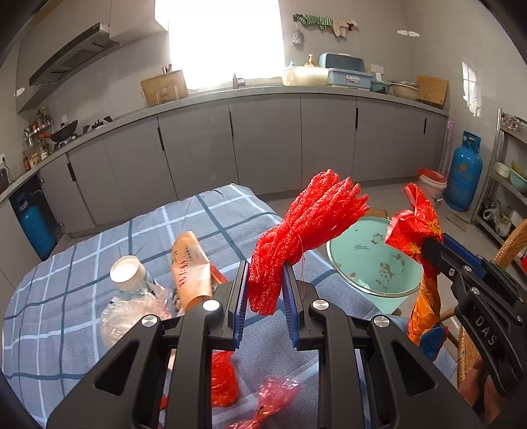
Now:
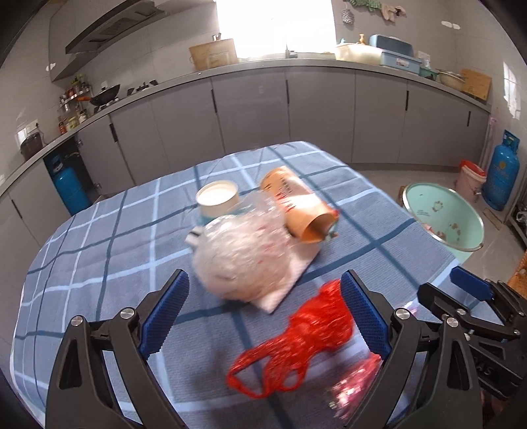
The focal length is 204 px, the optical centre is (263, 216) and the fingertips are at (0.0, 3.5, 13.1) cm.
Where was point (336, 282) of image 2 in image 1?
[217, 357]
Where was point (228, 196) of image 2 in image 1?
[132, 272]
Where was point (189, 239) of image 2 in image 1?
[103, 313]
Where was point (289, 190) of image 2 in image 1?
[190, 258]
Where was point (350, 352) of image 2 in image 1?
[238, 410]
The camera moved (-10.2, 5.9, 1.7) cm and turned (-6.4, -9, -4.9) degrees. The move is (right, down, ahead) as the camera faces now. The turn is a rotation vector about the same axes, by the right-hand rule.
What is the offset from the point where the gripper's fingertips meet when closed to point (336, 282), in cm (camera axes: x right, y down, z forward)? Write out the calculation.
Match in image 1: (217, 357)
Lens distortion: too large to triangulate
Depth by eye ≈ 17.1 cm
Right of the camera ≈ 6.6 cm
Down from the camera ≈ 6.0 cm
Offset = (right, down, depth) − fingertips = (6.6, 6.0, 17.1) − (0.0, 3.5, 13.1) = (6.6, 2.5, 4.0) cm
Would the fingertips close on that exact spot? no
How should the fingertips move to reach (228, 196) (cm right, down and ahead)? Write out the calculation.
Match in image 1: (132, 272)
Lens distortion: too large to triangulate
Depth by eye ≈ 23.6 cm
Right of the camera ≈ -4.2 cm
Down from the camera ≈ -2.4 cm
Offset = (right, down, depth) − fingertips = (-4.2, -2.4, 23.6) − (0.0, 3.5, 13.1) = (-4.2, -5.9, 10.5) cm
Would the fingertips close on that exact spot? no
